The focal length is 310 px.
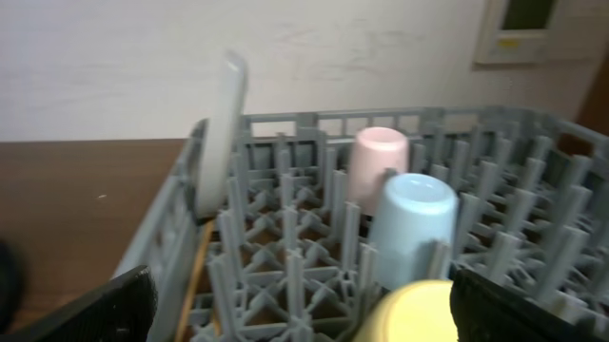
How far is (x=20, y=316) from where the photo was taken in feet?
0.913

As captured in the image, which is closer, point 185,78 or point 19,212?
point 19,212

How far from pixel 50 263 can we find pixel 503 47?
2.510 ft

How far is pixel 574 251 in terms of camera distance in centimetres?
23.3

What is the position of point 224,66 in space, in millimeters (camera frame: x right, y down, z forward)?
(-68, -91, 271)

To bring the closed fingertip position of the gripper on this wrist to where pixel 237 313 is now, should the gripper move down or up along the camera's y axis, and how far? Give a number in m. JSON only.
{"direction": "down", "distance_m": 0.085}

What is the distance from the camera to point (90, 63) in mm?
552

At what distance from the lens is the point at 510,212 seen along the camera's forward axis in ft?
0.961

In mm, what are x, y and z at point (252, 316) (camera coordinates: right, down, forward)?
(-41, 123, 258)

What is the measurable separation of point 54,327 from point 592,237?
0.438m

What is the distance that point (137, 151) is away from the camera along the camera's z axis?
1.881 feet

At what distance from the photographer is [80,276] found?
0.317 meters

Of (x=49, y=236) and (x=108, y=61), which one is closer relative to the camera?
(x=49, y=236)

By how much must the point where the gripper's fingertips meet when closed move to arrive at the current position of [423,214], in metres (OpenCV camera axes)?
(0.091, -0.002, 0.133)

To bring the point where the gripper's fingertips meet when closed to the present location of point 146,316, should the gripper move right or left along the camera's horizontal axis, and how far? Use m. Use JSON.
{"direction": "left", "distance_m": 0.045}

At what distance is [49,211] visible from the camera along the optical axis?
1.369 feet

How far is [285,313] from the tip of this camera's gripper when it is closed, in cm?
18.2

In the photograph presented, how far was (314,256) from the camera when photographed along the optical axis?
0.313 m

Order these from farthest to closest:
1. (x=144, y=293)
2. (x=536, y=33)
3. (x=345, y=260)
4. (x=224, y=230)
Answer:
1. (x=536, y=33)
2. (x=345, y=260)
3. (x=224, y=230)
4. (x=144, y=293)

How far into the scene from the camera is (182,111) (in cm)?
60.0

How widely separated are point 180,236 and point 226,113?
0.394 ft

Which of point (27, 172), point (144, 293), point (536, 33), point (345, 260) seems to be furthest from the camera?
point (536, 33)

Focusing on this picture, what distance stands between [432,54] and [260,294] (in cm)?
52.4

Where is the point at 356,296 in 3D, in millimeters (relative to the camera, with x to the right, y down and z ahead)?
(42, 99, 239)

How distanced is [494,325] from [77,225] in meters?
0.459

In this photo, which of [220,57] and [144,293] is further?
[220,57]

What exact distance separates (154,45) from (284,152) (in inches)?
13.48
